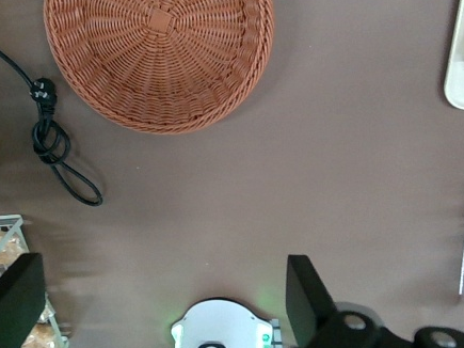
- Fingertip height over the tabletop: 0.440 meters.
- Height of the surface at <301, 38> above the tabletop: 0.000 meters.
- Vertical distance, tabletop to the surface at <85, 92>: 0.054 meters.
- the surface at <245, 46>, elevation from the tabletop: 0.026 meters.
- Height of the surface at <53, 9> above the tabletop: 0.051 meters.
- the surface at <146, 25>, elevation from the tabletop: 0.016 meters.
